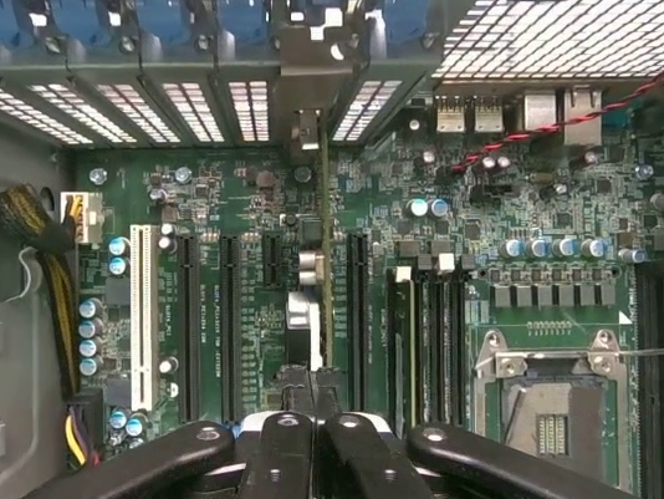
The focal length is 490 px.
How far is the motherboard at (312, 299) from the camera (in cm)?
24.3
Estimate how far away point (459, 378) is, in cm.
23.9
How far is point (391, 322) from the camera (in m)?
0.24
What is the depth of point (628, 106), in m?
0.23
